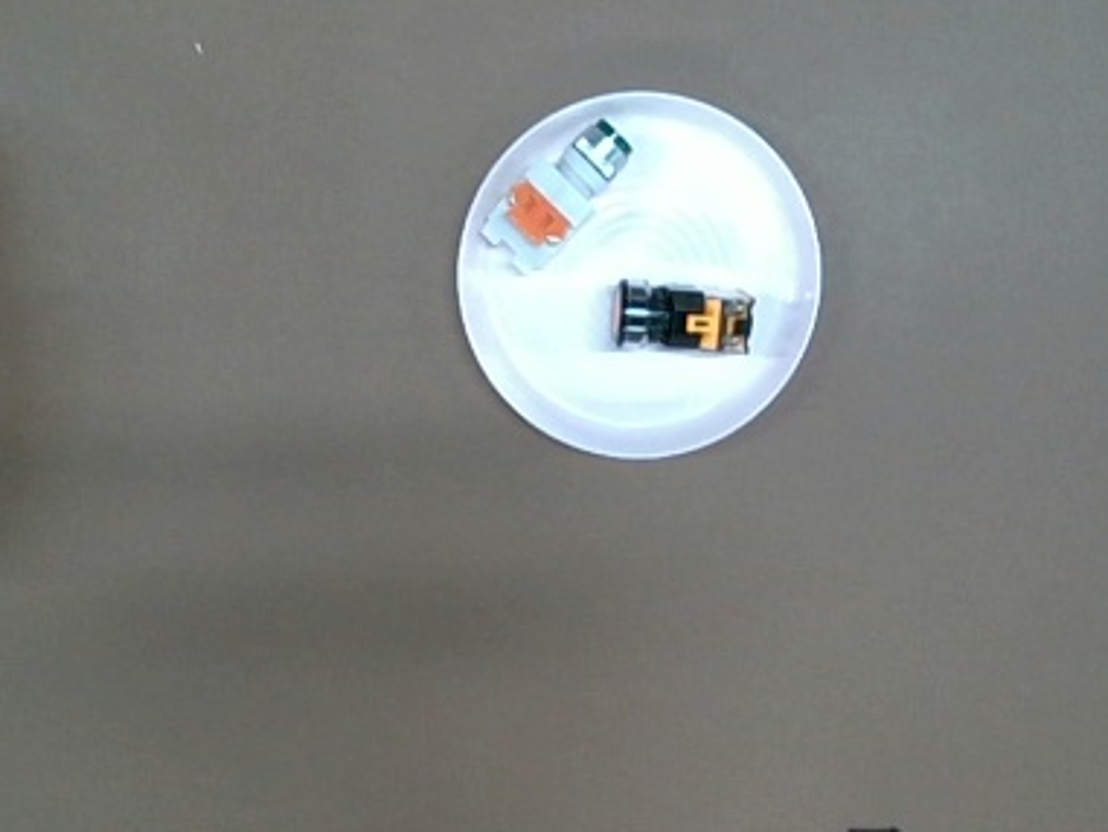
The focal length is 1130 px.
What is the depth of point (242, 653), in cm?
62.5
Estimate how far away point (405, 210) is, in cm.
58.9
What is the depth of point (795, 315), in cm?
57.7
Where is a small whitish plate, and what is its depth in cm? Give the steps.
Location: (708, 208)
Edge pixels: (638, 91), (638, 458)
Size in the image = 458 - 91 = 367 px
Actual size ≈ 18.6 cm
Depth = focal length * actual size / size in the image = 1130 * 18.6 / 367 = 57.3 cm
